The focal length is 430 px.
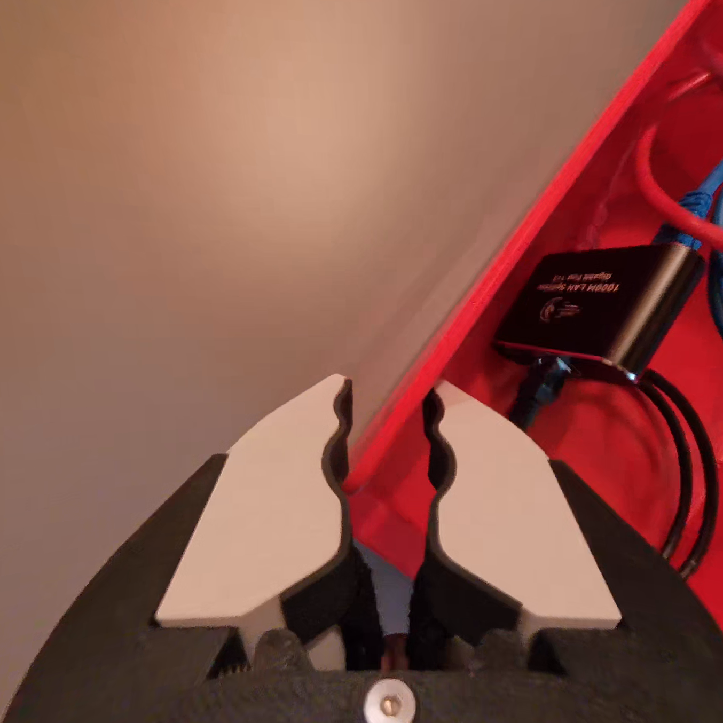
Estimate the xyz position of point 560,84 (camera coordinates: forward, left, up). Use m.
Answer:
(0.251, -0.113, 0.151)

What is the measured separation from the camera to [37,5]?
0.20m

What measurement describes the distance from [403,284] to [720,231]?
0.409ft

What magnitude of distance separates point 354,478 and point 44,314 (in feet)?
0.51

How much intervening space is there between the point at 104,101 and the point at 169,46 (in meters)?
0.04

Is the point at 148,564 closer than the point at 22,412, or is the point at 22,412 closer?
the point at 148,564

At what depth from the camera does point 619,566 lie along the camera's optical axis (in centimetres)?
6.4

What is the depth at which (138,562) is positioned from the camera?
7.0 centimetres

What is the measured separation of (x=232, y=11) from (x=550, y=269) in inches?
7.29

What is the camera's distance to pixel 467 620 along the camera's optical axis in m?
0.07

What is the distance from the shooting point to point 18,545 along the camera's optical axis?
172 millimetres

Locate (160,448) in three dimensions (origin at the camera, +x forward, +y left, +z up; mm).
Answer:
(187, 84, -39)

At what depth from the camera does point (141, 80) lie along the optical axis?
8.19 inches

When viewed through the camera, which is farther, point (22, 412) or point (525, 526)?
point (22, 412)

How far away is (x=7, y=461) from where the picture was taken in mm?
176

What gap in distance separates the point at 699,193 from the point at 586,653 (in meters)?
0.16

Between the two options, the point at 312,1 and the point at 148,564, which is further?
the point at 312,1

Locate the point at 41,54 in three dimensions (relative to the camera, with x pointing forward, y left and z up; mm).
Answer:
(202, 128, 122)

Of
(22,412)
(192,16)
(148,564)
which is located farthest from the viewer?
(192,16)

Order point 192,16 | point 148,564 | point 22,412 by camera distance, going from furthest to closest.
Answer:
1. point 192,16
2. point 22,412
3. point 148,564

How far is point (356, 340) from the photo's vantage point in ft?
0.69

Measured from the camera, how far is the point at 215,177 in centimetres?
20.8

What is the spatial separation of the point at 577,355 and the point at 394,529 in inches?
3.71
